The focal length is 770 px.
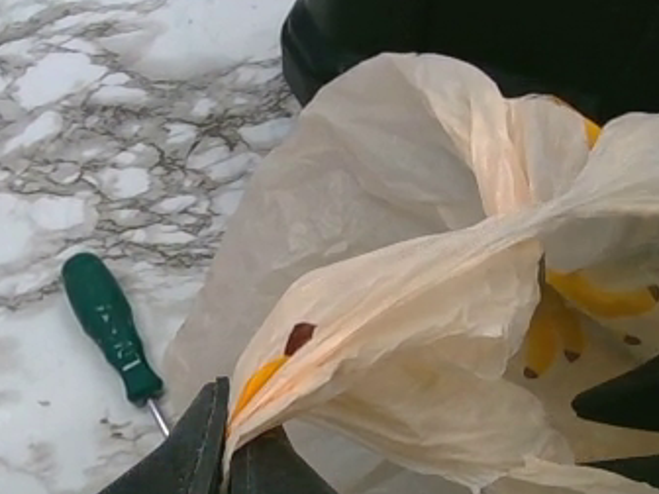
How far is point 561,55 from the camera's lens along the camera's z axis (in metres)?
0.307

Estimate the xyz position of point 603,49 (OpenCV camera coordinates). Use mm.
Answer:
(101, -72, 299)

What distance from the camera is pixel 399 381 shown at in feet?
0.493

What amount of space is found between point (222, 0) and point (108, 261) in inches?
8.22

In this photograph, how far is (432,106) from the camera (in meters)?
0.199

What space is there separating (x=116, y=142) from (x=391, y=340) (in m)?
0.359

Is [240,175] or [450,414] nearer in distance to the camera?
[450,414]

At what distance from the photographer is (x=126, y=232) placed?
1.401 ft

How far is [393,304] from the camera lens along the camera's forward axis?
0.458 feet

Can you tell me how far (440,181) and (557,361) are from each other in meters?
0.144

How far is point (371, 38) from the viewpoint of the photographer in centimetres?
32.4

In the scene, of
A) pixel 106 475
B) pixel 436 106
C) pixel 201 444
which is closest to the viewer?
pixel 201 444

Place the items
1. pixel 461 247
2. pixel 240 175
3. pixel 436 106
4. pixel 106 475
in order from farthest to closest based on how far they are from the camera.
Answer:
pixel 240 175, pixel 106 475, pixel 436 106, pixel 461 247

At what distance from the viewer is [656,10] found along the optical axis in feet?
0.921

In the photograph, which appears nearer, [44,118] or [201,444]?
[201,444]

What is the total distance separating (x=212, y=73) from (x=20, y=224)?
0.154 meters

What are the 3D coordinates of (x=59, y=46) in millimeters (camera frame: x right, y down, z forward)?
(-176, -130, 497)

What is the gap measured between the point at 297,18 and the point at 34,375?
21.8 cm

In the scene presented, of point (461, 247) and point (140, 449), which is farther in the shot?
point (140, 449)

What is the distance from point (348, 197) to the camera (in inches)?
8.89

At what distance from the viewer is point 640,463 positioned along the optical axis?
0.233 meters

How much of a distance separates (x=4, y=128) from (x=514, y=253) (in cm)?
39.5

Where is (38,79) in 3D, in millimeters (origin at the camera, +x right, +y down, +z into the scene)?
(-185, -106, 483)
